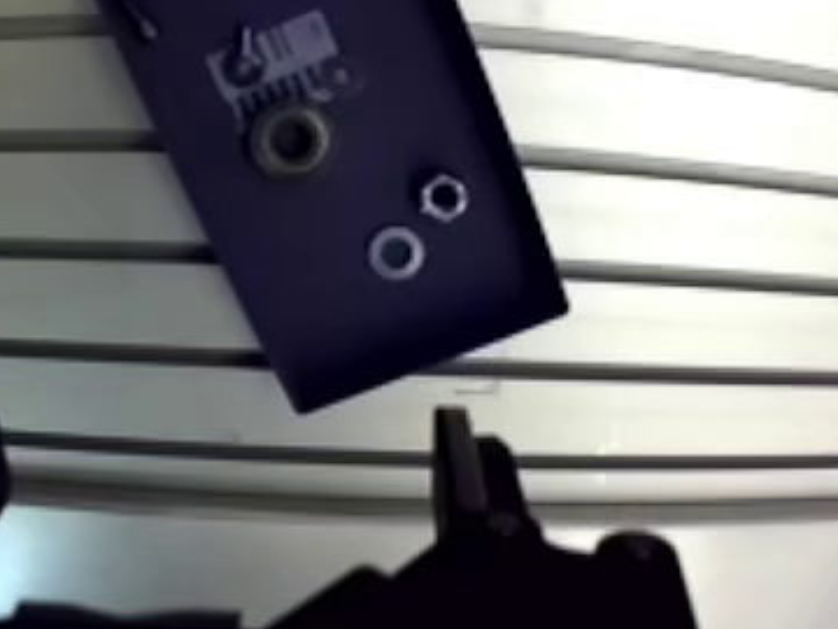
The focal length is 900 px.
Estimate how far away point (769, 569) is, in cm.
45.2
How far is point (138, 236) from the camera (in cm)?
38.1
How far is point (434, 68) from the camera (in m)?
0.350
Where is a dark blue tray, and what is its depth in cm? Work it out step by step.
Location: (275, 1)
Endpoints: (190, 195), (478, 64)
Size in pixels = √((478 - 190)² + (195 - 64)²) = 316 px
Real size ≈ 12.9 cm
Depth = focal length · real size / size in pixels = 900 · 12.9 / 316 = 36.7 cm
